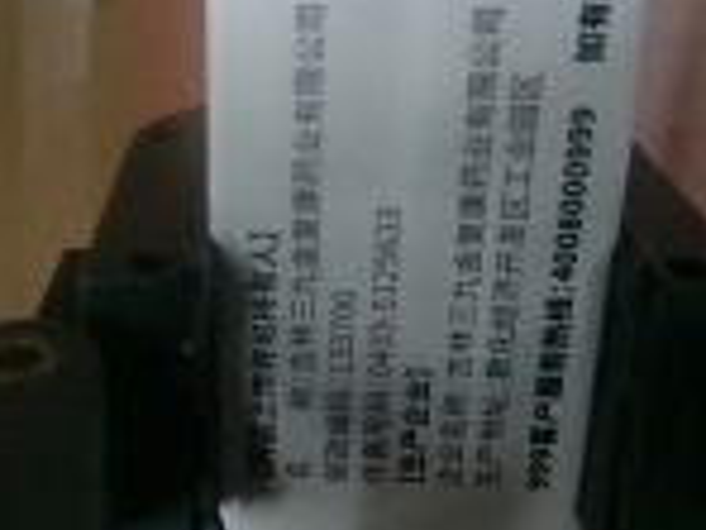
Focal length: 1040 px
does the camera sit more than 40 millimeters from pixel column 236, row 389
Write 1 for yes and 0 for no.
1
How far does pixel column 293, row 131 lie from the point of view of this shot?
Roughly 75 millimeters.
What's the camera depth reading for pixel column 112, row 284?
The camera is 74 millimeters from pixel column 112, row 284.
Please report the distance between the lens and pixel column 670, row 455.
Maybe 83 millimeters.
